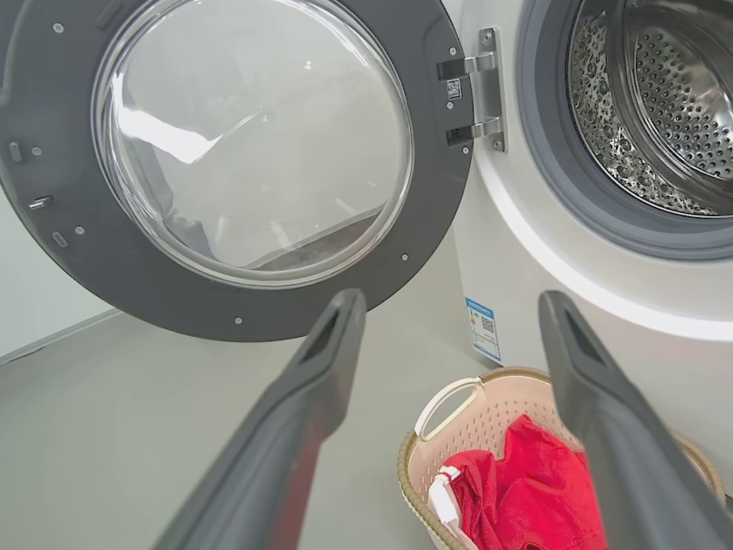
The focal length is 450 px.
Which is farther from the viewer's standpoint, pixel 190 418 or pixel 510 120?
pixel 190 418

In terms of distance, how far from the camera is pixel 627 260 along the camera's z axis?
1.434 ft

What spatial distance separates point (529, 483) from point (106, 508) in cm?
63.1

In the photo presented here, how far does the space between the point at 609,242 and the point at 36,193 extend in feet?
1.748

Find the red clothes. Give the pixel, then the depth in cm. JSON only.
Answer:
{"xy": [526, 500], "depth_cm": 45.9}

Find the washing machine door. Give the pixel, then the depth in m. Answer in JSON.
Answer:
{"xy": [216, 145], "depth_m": 0.428}

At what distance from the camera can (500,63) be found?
1.523 feet

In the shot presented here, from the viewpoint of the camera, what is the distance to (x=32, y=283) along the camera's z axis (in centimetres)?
106.3

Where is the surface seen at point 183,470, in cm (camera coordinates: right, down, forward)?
(-28.9, 31.2, 73.5)

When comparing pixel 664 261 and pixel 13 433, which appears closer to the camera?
pixel 664 261

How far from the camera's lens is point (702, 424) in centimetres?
42.7

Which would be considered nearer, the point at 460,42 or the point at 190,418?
the point at 460,42

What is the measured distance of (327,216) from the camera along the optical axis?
486 millimetres

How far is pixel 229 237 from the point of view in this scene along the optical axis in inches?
18.13

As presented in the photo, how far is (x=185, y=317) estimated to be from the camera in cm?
48.1

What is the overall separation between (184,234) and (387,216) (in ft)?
0.671

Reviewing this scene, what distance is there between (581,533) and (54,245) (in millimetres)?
561

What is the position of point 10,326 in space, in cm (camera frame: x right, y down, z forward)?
(-78.0, 11.6, 107.5)

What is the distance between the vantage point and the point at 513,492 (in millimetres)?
471
